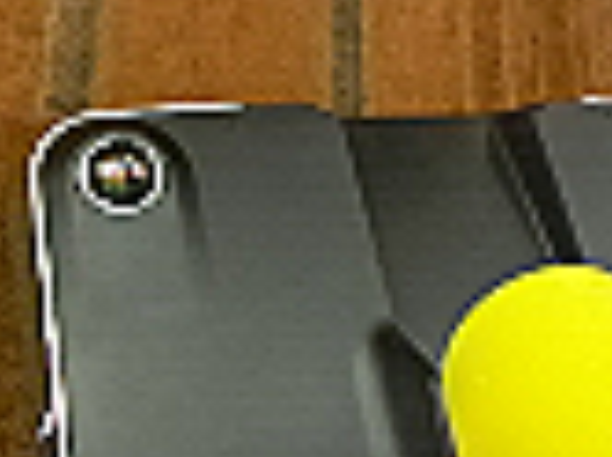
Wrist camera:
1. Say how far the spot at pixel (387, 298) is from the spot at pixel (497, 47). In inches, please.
24.7 inches.
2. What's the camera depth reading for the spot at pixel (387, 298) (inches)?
18.6 inches.
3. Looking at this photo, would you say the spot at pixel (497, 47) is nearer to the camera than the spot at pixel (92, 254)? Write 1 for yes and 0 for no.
0
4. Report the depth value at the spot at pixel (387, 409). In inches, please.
17.1 inches.
